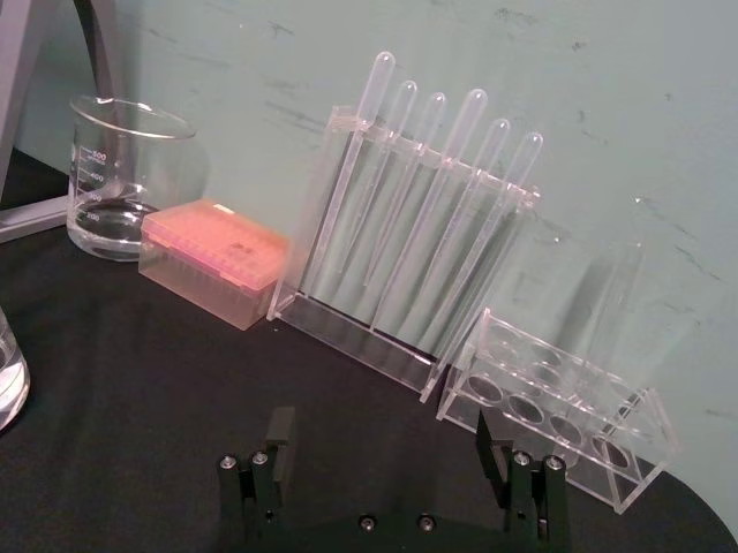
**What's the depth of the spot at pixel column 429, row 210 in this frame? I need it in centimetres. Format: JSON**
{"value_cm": 38.0}

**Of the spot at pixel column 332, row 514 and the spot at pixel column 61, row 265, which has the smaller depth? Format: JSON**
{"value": "spot at pixel column 332, row 514"}

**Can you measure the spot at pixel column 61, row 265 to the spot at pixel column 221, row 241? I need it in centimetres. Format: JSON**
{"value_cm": 12.6}

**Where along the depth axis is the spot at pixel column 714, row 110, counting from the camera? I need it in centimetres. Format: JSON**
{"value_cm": 30.4}

